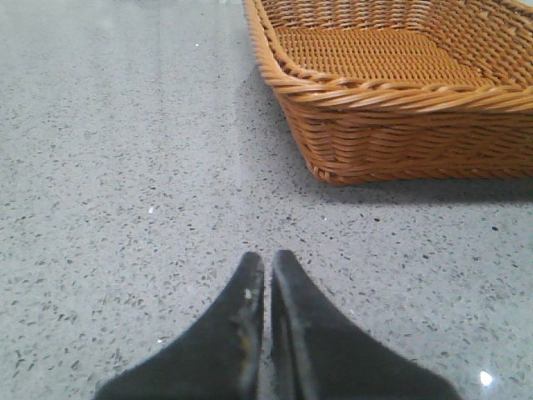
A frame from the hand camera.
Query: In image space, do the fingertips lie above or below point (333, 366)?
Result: The fingertips appear above point (333, 366) in the photo.
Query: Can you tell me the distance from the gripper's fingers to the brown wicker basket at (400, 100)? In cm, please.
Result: From the end effector fingertips to the brown wicker basket at (400, 100) it is 10.3 cm.
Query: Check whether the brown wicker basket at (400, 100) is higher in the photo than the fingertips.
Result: Yes.
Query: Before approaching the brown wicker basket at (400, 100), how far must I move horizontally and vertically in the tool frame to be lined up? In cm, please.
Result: Aligning the claw with the brown wicker basket at (400, 100) in the gripper's own frame takes 5.6 cm to the right and 4.4 cm up.
